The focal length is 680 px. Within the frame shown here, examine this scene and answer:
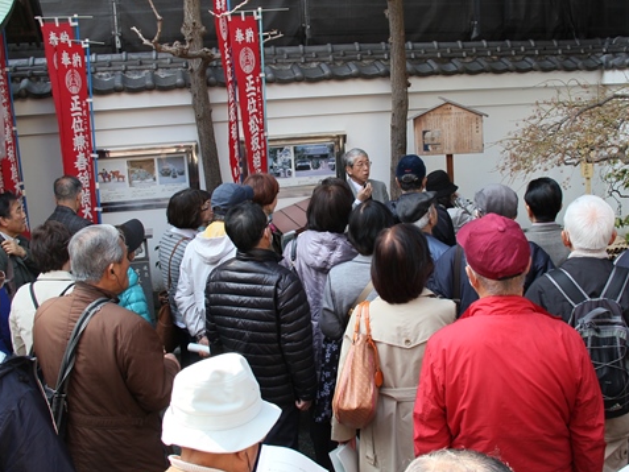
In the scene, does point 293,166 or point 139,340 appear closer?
point 139,340

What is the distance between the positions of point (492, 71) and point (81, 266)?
658 centimetres

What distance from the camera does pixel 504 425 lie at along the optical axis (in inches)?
96.2

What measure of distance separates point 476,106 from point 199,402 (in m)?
7.39

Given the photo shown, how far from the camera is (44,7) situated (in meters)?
9.11

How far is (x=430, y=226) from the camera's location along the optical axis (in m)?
4.25

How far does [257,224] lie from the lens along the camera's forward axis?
3.63m

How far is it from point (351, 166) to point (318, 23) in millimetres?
4179

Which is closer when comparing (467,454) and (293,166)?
(467,454)

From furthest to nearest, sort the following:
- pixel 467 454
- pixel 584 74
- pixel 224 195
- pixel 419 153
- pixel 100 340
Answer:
pixel 584 74 → pixel 419 153 → pixel 224 195 → pixel 100 340 → pixel 467 454

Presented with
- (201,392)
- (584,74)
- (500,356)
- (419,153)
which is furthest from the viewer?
(584,74)

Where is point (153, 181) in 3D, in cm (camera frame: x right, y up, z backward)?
(-183, 62, -779)

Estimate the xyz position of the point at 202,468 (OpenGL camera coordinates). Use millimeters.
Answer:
(-310, -646, -1898)

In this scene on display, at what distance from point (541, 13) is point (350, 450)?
881 centimetres

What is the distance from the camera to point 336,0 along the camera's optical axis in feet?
31.2

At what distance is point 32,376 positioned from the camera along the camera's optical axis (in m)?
2.51

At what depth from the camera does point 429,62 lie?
27.3 ft

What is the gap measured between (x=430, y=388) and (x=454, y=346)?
0.64 feet

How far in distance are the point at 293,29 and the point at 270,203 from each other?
5.07m

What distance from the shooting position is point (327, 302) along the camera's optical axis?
3.64 metres

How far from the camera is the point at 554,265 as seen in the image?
4030 millimetres

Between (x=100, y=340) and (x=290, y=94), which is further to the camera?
(x=290, y=94)

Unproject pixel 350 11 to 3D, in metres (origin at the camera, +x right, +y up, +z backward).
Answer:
(0.51, 3.20, -9.58)
